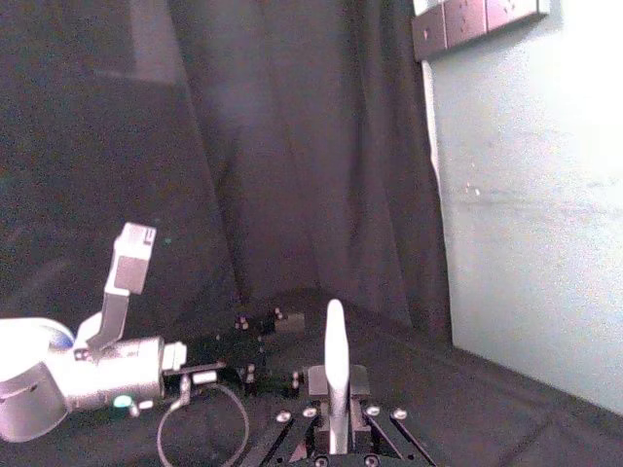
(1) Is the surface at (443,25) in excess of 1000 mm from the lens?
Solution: no
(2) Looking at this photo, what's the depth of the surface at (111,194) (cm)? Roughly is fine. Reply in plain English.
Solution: The surface at (111,194) is at a depth of 74 cm.
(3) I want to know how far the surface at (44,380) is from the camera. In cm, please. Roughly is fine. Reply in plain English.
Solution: Seen from the camera, the surface at (44,380) lies at a depth of 33 cm.
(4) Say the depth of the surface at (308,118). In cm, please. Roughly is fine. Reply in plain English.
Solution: The surface at (308,118) is at a depth of 85 cm.
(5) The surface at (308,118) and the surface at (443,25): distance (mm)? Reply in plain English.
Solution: The direct distance between the surface at (308,118) and the surface at (443,25) works out to 326 mm.
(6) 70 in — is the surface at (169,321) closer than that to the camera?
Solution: yes
